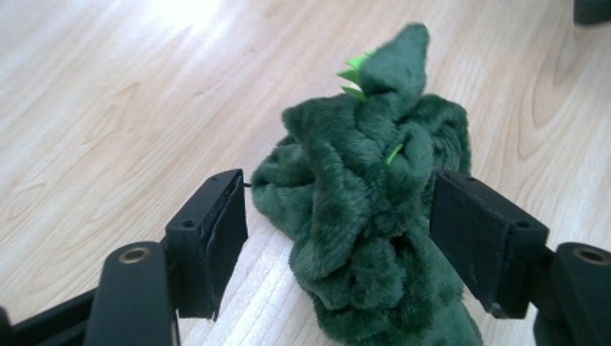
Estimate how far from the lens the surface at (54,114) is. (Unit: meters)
The depth is 0.24 m.

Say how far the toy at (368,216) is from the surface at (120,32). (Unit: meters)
Roughly 0.27 m.

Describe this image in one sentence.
A crumpled, fuzzy dark green plush item with bright green bits lies between two black gripper fingers on a light wood-grain surface.

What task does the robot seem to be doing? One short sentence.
It seems to be picking up or putting down a soft green item.

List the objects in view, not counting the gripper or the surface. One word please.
Plush

